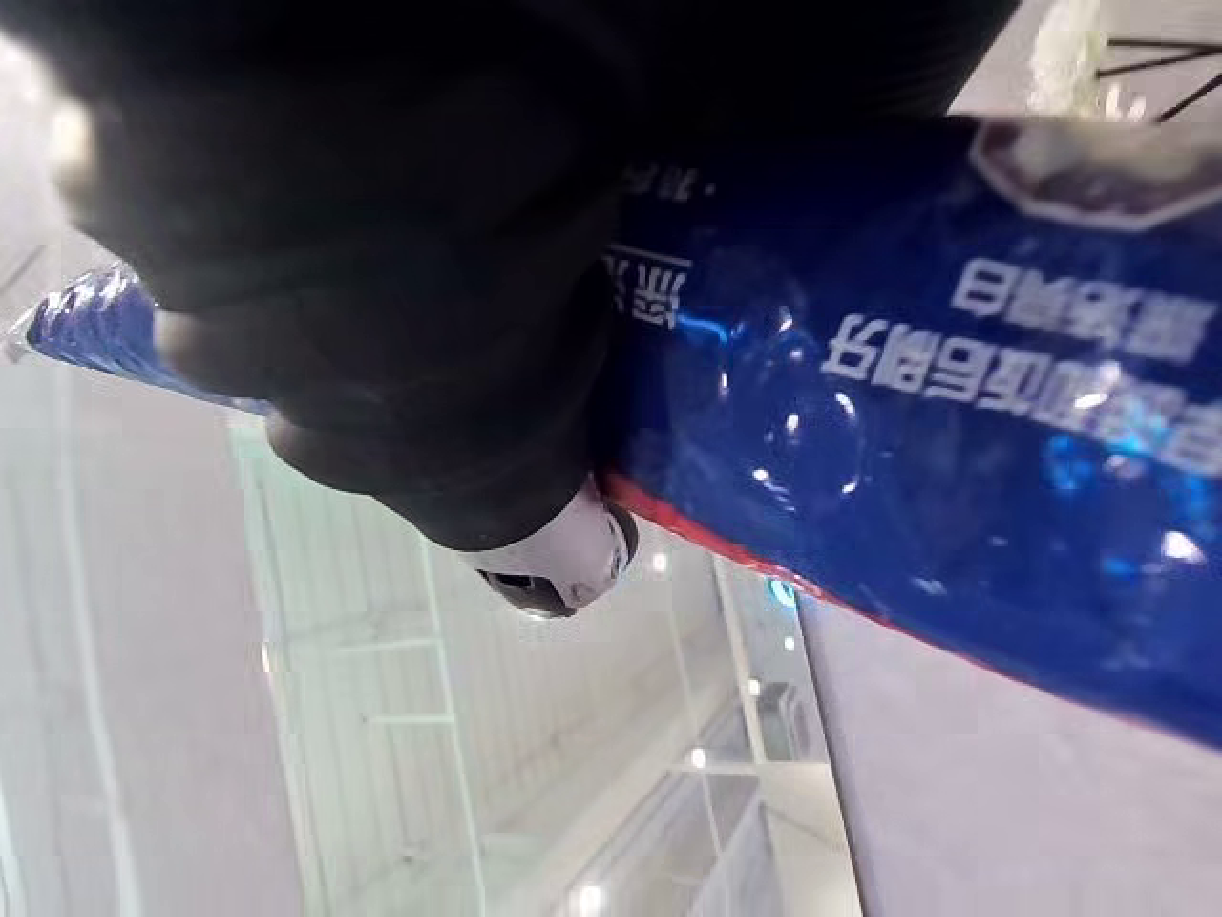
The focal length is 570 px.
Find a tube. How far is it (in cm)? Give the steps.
Position in the image: (915, 419)
Endpoints: (906, 123), (906, 631)
Size in the image = 631 - 123 = 508 px
Real size ≈ 5.6 cm
Depth = focal length × real size / size in the image = 570 × 5.6 / 508 = 6.3 cm
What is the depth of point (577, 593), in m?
0.087
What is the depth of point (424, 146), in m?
0.044
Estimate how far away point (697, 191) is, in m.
0.070
